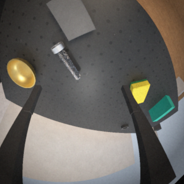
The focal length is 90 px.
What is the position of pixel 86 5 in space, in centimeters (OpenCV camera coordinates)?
(-0.4, -13.6, 8.5)

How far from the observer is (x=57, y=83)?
0.690ft

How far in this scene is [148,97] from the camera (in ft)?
0.953

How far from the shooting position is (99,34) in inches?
5.00

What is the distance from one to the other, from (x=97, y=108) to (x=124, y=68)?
0.585 feet

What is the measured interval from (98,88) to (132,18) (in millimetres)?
184

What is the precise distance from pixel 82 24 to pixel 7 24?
169 millimetres

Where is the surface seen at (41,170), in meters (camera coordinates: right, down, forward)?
(-0.256, 0.460, 0.282)

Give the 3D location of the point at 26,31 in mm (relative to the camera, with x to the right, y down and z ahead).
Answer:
(-124, -115, 100)

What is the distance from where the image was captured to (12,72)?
0.151 meters

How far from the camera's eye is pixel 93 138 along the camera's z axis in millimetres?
641

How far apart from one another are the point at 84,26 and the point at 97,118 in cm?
36.0

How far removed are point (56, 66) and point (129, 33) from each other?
168 millimetres

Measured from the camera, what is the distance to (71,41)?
134 millimetres

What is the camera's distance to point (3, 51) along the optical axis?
0.116 m

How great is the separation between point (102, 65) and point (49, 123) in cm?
51.0

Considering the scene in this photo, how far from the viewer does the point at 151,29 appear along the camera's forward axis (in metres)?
0.113

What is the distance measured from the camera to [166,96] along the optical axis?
0.295 m
